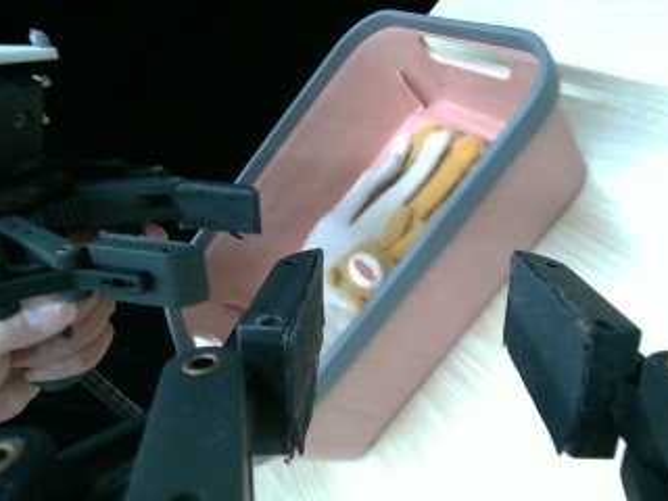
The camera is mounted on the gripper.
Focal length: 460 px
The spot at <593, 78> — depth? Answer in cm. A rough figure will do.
The depth is 28 cm.

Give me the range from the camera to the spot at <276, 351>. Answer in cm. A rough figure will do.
Estimated at 7 cm.

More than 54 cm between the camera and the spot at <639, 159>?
no

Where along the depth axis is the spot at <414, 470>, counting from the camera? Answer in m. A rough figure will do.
0.25 m, roughly.

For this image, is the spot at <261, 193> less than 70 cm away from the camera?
yes

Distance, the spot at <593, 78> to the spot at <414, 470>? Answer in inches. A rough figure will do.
Looks like 11 in.

